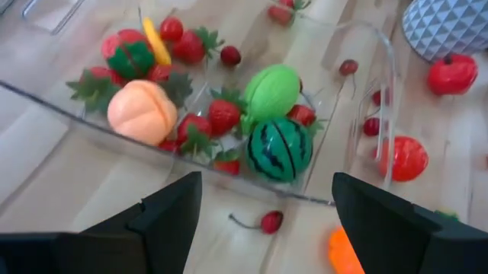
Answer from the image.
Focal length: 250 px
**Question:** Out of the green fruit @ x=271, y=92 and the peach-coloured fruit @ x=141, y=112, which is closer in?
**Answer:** The peach-coloured fruit.

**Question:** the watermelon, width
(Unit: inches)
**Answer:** 2.2 inches.

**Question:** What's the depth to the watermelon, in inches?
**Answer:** 8.0 inches.

